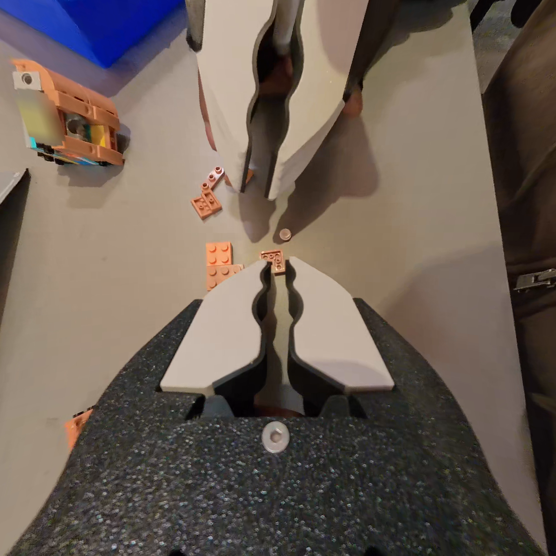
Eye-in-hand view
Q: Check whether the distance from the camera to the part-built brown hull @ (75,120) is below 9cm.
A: No.
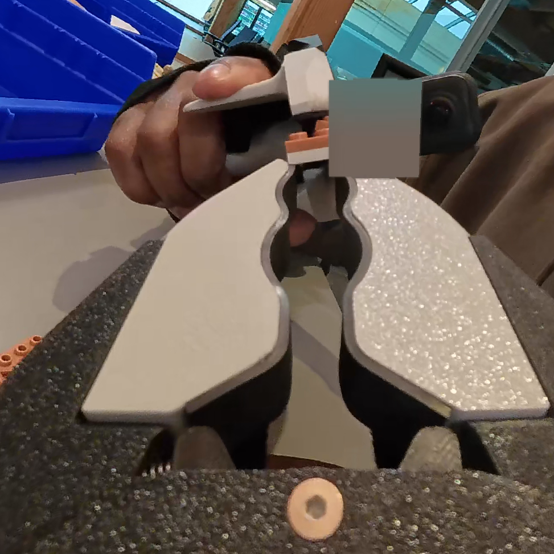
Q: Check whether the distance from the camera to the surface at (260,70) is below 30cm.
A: Yes.
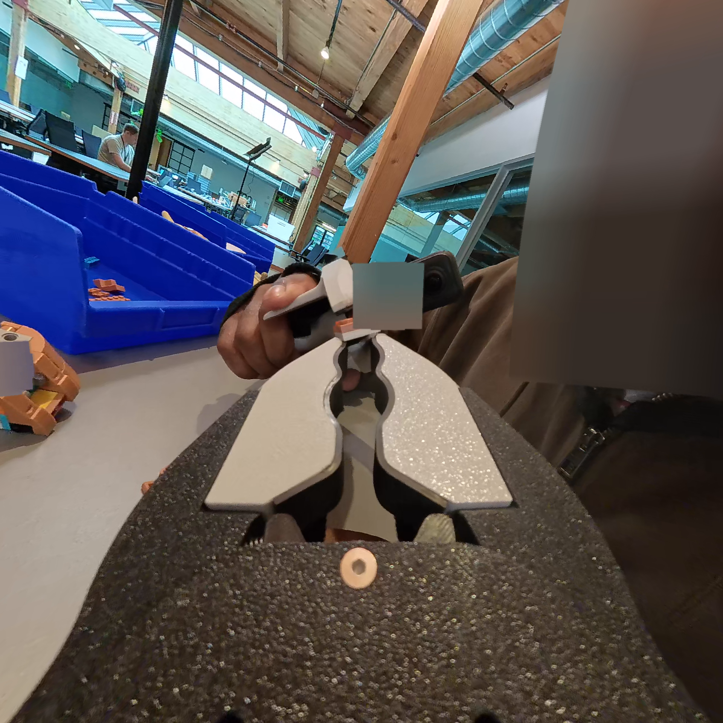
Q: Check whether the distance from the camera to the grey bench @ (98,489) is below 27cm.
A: Yes.
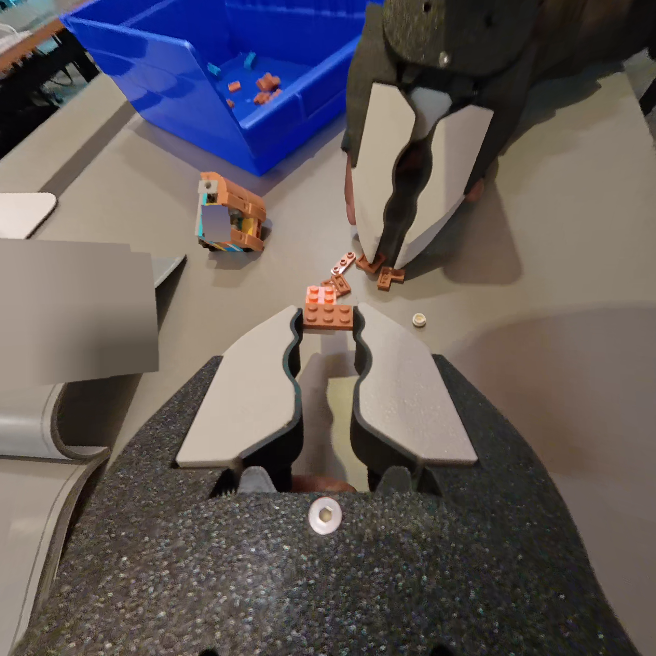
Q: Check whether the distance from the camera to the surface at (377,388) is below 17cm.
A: Yes.
